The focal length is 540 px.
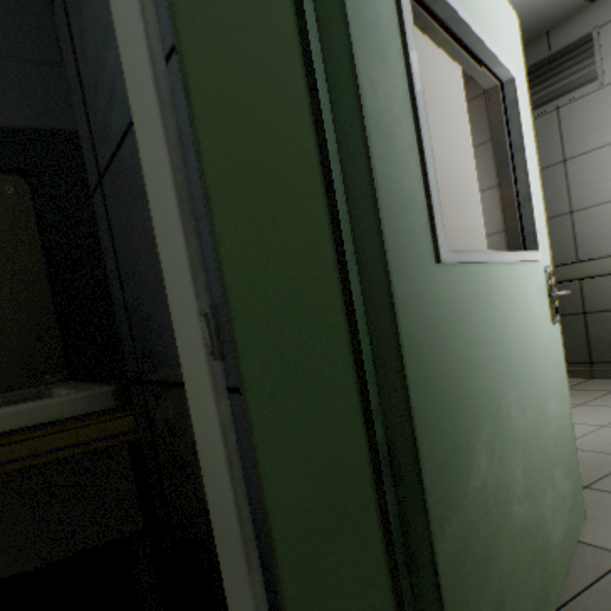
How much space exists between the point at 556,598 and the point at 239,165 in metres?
1.58

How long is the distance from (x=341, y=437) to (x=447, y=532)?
323 millimetres

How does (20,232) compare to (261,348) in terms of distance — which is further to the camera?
(20,232)

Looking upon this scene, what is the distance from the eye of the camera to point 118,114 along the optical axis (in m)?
1.13

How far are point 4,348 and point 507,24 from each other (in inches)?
75.2

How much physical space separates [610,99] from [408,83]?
14.5ft

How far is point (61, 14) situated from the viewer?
4.71ft

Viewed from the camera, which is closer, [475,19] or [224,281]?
[224,281]

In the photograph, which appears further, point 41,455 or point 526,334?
point 526,334

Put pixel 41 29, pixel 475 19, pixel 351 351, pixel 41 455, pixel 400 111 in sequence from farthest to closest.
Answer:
pixel 475 19 → pixel 41 29 → pixel 400 111 → pixel 351 351 → pixel 41 455

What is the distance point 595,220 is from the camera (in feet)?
15.7

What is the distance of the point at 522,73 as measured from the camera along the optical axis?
207cm

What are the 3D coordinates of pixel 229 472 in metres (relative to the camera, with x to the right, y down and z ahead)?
(-0.11, 0.26, 0.82)

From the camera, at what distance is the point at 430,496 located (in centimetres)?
93

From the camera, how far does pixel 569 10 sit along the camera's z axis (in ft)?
15.4

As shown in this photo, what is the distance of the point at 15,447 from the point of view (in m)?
0.77

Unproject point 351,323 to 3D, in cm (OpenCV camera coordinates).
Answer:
(8, 3, 94)

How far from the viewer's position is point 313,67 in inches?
37.4

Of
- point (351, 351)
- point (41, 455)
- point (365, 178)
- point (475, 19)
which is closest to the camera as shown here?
point (41, 455)

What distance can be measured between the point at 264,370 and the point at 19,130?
1023mm

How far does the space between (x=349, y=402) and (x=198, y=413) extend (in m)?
0.25

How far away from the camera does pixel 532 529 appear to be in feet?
4.66

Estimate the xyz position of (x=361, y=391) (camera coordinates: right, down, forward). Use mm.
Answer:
(103, 157, 940)
